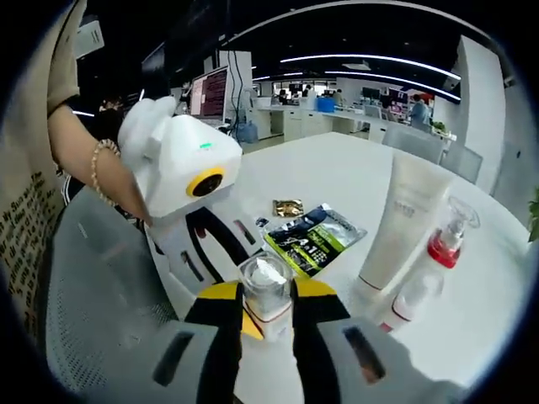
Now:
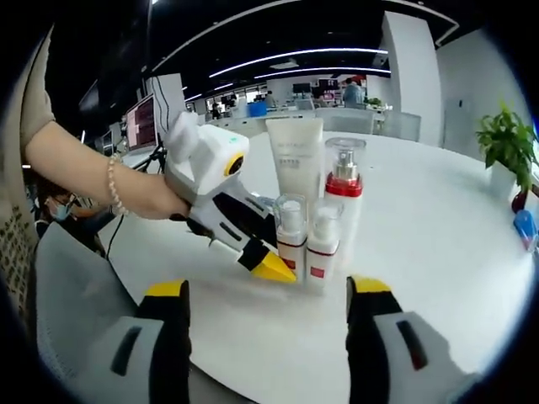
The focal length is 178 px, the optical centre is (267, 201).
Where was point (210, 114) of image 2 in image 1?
[277, 99]
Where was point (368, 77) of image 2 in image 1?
[436, 98]
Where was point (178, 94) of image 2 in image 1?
[247, 72]
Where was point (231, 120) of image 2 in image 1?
[297, 109]
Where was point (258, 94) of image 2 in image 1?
[326, 89]
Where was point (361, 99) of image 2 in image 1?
[427, 120]
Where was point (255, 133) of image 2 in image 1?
[322, 130]
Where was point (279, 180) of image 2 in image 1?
[384, 220]
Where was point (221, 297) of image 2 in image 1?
hidden
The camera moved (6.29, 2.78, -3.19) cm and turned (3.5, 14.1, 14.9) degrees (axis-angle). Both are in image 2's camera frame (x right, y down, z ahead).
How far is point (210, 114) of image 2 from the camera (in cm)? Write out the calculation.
Same point in image 1: (277, 99)
Lens distortion: too large to triangulate
Depth ≈ 347.0 cm
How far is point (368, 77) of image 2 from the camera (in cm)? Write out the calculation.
Same point in image 1: (436, 98)
Lens distortion: too large to triangulate
Depth ≈ 359.9 cm
